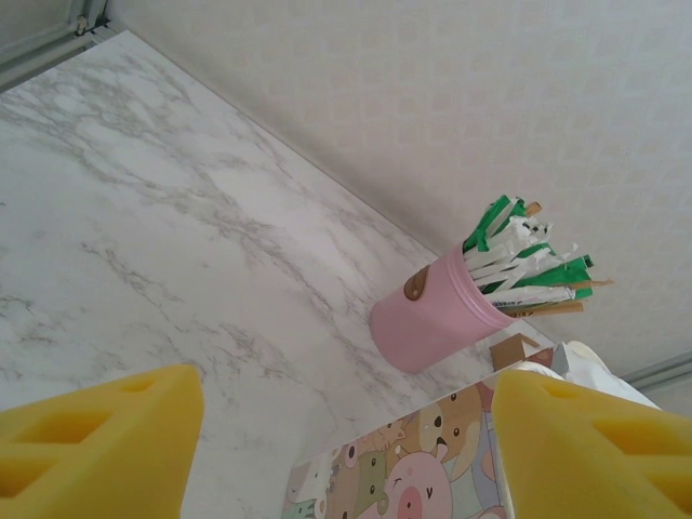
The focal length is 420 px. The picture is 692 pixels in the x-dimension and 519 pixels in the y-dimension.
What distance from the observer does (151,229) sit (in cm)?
41.7

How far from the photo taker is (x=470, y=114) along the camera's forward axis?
1.919 ft

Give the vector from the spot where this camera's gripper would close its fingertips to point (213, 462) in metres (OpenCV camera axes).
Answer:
(-0.105, 0.133, 0.240)

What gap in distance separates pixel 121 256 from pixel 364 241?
34.1cm

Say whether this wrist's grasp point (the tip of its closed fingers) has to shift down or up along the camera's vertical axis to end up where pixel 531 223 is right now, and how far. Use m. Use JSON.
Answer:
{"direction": "up", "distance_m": 0.064}

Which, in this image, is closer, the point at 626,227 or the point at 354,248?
the point at 354,248

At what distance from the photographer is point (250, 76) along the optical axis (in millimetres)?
605

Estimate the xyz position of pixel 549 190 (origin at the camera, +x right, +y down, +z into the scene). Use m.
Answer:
(0.317, -0.104, 0.645)

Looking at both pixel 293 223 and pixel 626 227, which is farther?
pixel 626 227

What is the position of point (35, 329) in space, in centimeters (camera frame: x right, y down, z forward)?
(-22.9, 5.2, 31.0)

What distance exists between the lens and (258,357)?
413 millimetres

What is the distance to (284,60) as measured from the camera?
58.1cm

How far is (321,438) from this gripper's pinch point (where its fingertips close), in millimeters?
344

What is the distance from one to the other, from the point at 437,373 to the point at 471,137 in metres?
0.337

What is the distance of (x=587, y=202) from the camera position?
0.648 m

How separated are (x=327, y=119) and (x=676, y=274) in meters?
0.645

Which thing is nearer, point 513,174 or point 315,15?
point 315,15

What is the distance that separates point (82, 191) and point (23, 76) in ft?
0.504

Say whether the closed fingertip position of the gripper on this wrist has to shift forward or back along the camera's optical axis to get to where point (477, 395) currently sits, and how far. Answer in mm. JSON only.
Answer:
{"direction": "forward", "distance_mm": 134}

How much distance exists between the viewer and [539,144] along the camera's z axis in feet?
1.961

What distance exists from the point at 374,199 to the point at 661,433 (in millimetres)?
648

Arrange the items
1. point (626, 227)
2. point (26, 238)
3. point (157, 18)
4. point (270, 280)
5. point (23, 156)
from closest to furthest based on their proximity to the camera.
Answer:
point (26, 238)
point (23, 156)
point (270, 280)
point (157, 18)
point (626, 227)

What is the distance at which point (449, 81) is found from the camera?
0.560 meters

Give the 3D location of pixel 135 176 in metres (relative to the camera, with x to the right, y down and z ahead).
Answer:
(-0.218, -0.086, 0.439)

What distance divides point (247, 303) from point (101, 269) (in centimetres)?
13.9

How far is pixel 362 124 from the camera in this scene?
2.050 feet

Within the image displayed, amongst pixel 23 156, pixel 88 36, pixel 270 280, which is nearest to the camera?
pixel 23 156
